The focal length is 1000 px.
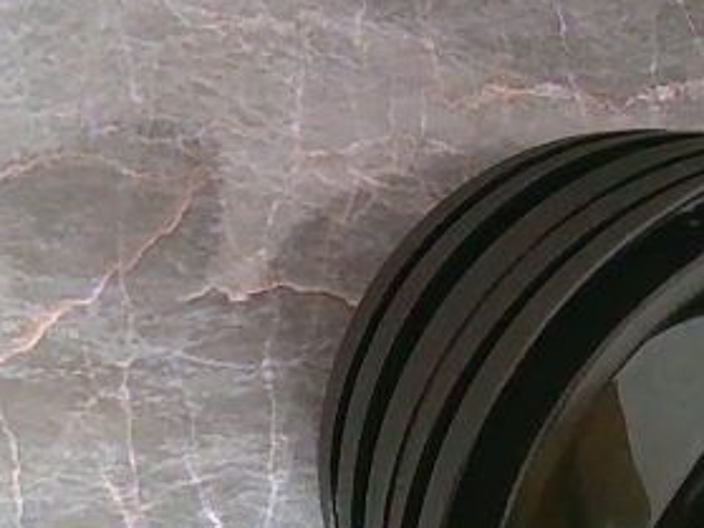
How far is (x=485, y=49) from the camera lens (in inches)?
6.12

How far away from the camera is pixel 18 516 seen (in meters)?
0.144

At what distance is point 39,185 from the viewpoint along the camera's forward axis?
142 millimetres

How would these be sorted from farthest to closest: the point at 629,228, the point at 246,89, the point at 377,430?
the point at 246,89 > the point at 377,430 > the point at 629,228

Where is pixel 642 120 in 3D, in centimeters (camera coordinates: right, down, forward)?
(4.8, -2.4, 16.2)

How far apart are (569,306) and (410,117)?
0.071 metres

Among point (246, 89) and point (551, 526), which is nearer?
point (551, 526)

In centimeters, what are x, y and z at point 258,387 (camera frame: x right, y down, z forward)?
(-1.4, 1.9, 15.1)

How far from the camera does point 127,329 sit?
14.6cm

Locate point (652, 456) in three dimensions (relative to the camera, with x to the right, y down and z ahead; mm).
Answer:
(32, 20, 103)

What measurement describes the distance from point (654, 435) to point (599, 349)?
23 millimetres

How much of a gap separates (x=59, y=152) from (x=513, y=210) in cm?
6.6

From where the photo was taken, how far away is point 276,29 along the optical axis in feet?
0.486

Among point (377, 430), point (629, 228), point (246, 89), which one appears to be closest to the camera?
point (629, 228)

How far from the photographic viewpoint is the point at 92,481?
146 millimetres

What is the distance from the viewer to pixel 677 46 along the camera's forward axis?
0.163 metres

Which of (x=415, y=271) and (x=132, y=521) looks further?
(x=132, y=521)

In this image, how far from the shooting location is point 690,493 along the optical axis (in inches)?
4.13

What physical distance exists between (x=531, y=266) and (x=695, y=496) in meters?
0.032

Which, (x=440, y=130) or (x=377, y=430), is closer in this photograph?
(x=377, y=430)

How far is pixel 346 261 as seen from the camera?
15.3 centimetres

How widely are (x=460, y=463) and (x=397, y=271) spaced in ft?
0.175

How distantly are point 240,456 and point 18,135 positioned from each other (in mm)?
56
